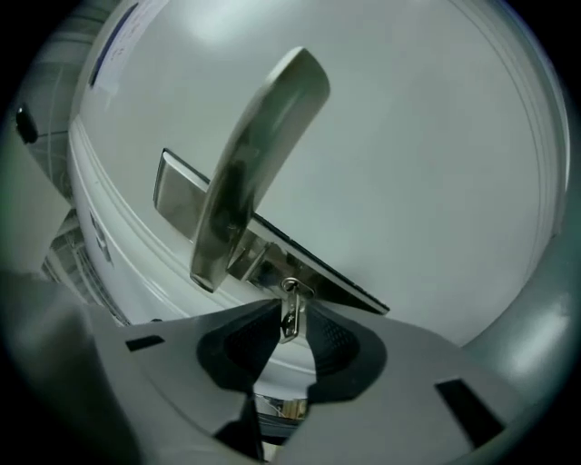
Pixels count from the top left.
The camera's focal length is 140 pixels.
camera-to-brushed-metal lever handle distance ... 4.3 centimeters
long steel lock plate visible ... yes
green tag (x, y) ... green tag not visible
